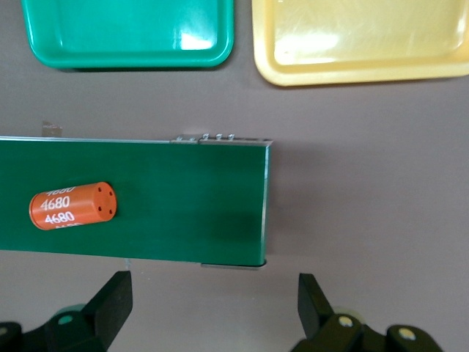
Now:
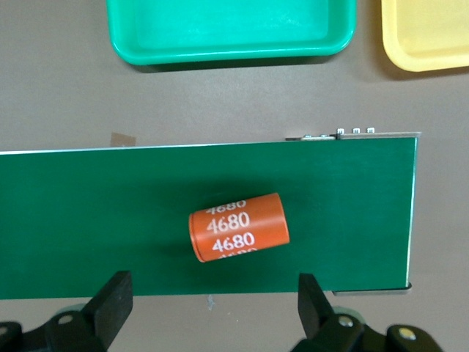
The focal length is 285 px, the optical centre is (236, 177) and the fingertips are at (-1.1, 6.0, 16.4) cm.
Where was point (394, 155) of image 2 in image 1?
[247, 159]
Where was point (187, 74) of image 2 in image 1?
[101, 75]
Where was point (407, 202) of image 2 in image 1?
[258, 198]
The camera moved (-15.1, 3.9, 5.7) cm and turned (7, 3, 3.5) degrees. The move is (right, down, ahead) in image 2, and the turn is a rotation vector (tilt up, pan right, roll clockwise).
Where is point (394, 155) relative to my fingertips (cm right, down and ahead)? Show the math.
In image 1: (247, 159)
Lens distortion: small
Without the rotation = (247, 159) rotated by (-7, -3, -3.5) degrees = (232, 194)
Parallax in x = 232 − 394 = -162 px
Pixels from centre = 232 − 236 = -4 px
Depth = (focal length × move right − pixels from centre × move ahead) ÷ parallax = (285 × (-15.1) − (-4) × 5.7) ÷ (-162) = (-4303.5 − (-22.8)) ÷ (-162) = -4280.7 ÷ (-162) = 26.4 cm
Right of the camera ≈ 14.8 cm
Down from the camera ≈ -2.1 cm
Offset = (right, down, depth) − fingertips = (14.8, -2.1, 26.4) − (-1.1, 6.0, 16.4) = (15.9, -8.1, 10.0) cm
Between the fingers? no
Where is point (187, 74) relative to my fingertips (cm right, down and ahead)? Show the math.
In image 1: (101, 75)
Lens distortion: small
Without the rotation = (101, 75) rotated by (-7, -3, -3.5) degrees = (82, 119)
Parallax in x = 82 − 187 = -105 px
Pixels from centre = 82 − 236 = -154 px
Depth = (focal length × move right − pixels from centre × move ahead) ÷ parallax = (285 × (-15.1) − (-154) × 5.7) ÷ (-105) = (-4303.5 − (-877.8)) ÷ (-105) = -3425.7 ÷ (-105) = 32.6 cm
Right of the camera = (x − centre x) × depth ÷ focal length = (187 − 236) × 32.6 ÷ 285 = -5.6 cm
Down from the camera = (y − centre y) × depth ÷ focal length = (74 − 177) × 32.6 ÷ 285 = -11.8 cm
Offset = (right, down, depth) − fingertips = (-5.6, -11.8, 32.6) − (-1.1, 6.0, 16.4) = (-4.5, -17.8, 16.2) cm
Between the fingers? no
